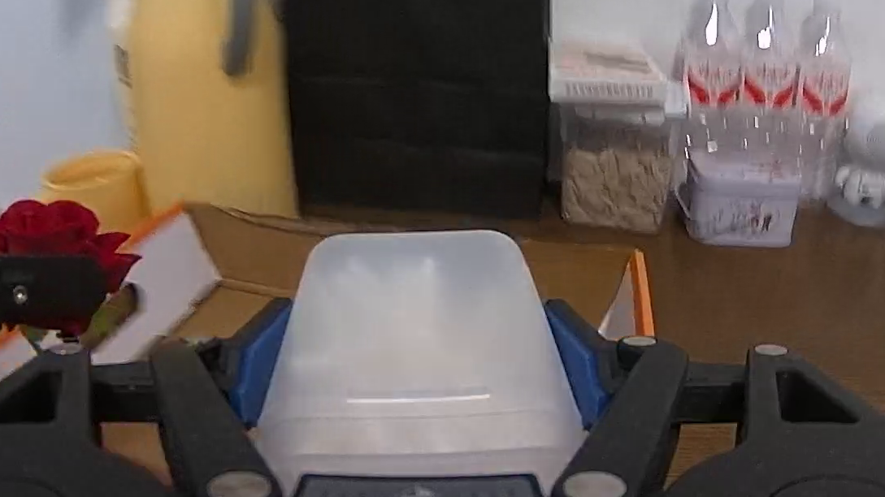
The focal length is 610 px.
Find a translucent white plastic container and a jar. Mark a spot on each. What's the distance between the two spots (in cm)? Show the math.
Translucent white plastic container: pixel (419, 339), depth ~ 10.9 cm
Jar: pixel (614, 168), depth ~ 50.7 cm
Offset across the image ~ 17.2 cm
Depth offset = 50.7 - 10.9 = 39.8 cm
Straight-line distance = sqrt(offset across the image**2 + depth offset**2) = sqrt(17.2**2 + 39.8**2) = 43.4 cm
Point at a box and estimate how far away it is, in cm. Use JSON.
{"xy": [639, 290], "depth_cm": 30.7}
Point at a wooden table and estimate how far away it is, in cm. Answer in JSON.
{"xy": [826, 314], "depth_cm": 37.8}
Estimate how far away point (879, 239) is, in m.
0.474
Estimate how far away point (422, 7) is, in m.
0.528
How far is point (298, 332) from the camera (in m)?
0.111
